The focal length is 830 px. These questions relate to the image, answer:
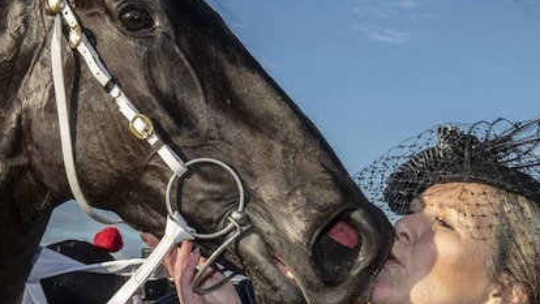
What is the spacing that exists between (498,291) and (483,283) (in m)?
0.06

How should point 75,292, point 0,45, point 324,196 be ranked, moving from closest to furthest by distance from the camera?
point 324,196 < point 0,45 < point 75,292

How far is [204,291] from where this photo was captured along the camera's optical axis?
2467 mm

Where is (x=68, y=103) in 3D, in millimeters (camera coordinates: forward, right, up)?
(2304, -564, 135)

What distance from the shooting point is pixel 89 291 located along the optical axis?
4.45 m

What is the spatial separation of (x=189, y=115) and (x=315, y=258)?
1.74 feet

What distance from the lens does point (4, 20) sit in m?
2.52

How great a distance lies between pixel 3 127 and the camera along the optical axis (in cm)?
240

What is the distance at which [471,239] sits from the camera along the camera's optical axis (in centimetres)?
235

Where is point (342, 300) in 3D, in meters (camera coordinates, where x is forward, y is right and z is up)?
(1.96, 0.17, -0.35)

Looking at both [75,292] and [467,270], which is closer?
[467,270]

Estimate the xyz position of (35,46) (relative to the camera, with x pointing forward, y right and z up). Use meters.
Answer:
(2.43, -0.69, 0.31)

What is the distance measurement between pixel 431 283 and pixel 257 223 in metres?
0.56

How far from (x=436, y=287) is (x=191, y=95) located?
0.86 meters

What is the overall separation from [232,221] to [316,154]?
10.7 inches

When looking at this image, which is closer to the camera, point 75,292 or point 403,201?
point 403,201

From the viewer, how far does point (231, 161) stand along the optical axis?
7.09 feet

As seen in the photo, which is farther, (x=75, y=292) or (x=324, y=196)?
(x=75, y=292)

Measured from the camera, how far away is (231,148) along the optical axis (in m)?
2.17

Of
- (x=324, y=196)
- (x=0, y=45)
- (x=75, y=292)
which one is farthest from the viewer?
(x=75, y=292)

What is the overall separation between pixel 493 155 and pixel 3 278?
1.47 metres

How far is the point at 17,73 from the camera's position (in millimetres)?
2427

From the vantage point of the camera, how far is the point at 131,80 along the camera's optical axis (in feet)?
7.48
